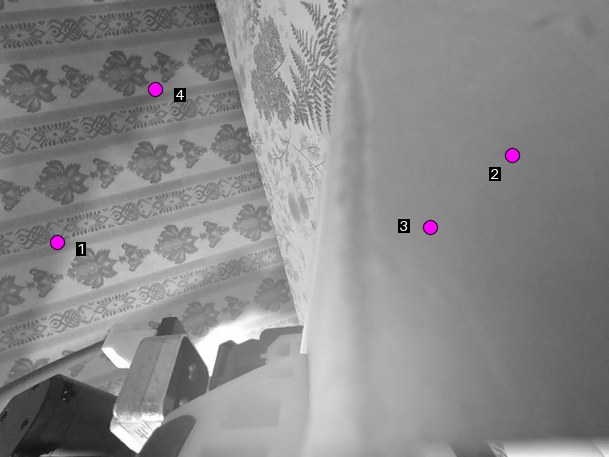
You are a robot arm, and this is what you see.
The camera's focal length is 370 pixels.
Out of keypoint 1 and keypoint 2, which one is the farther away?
keypoint 1

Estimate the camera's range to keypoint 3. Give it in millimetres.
120

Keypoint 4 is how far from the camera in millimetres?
597

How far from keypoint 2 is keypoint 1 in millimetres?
646

